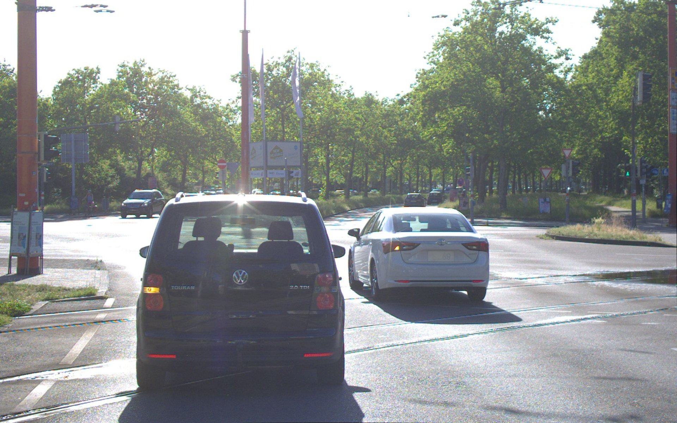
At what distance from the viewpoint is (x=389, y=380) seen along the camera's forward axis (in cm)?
1089

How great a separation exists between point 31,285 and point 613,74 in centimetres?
5993

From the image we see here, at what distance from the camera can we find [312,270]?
9213 mm

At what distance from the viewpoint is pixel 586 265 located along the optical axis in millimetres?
27715

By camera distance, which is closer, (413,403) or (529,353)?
(413,403)

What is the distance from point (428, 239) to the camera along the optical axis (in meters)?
17.9

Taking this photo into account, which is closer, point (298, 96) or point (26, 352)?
point (26, 352)

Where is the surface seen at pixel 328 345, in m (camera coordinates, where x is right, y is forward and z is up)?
(-0.06, 9.13, -1.04)

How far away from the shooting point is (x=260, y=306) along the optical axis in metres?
9.21

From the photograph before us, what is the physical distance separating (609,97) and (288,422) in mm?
69096

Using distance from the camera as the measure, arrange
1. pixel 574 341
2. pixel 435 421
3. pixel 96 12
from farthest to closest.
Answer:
pixel 96 12
pixel 574 341
pixel 435 421

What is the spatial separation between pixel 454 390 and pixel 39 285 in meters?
12.4

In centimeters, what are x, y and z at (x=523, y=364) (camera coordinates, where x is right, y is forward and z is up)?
(187, 1211, -157)

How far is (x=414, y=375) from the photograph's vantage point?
440 inches

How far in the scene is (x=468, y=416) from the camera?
29.4 feet

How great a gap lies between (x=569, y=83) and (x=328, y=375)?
67430 millimetres

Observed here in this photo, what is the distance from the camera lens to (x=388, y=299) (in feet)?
61.0

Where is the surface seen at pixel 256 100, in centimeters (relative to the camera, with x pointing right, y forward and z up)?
(-424, 6400, 561)

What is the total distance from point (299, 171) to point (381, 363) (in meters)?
53.6

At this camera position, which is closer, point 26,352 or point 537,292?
point 26,352

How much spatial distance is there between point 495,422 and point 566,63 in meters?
69.4

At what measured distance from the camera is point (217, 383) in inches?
367

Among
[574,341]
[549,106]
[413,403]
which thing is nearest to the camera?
[413,403]
